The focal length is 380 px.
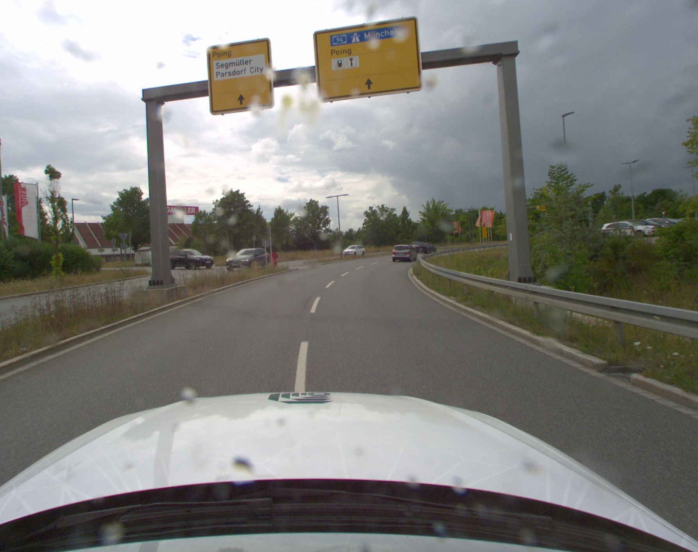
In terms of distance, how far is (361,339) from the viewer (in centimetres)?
674

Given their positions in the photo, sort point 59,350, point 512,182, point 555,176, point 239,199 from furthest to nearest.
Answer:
point 239,199 > point 555,176 > point 512,182 > point 59,350

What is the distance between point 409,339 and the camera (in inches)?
264

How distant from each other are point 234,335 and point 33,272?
23293 millimetres

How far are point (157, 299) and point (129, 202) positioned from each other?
169 feet

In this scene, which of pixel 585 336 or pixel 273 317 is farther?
pixel 273 317

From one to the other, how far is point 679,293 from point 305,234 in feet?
192

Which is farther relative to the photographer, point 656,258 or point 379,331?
point 656,258

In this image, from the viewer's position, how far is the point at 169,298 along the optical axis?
10.9 meters

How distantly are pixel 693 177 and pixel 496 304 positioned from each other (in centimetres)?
660

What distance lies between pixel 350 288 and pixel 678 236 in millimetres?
10762

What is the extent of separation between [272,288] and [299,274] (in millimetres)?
7775

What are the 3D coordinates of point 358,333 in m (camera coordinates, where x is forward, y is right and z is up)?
(7.23, 0.12, -1.03)

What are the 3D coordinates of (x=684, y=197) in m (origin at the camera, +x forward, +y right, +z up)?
(11.32, 8.70, 2.09)

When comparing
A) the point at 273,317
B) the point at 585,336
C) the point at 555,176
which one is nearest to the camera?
the point at 585,336

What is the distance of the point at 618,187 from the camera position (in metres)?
41.4

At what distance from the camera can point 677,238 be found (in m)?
14.2

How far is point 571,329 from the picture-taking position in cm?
691

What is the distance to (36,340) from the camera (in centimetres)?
540

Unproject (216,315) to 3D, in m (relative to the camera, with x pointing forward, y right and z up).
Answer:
(8.63, -3.16, -0.92)

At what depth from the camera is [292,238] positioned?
69465 mm

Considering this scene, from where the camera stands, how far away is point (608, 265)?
16301 mm

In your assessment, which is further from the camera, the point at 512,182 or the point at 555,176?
the point at 555,176
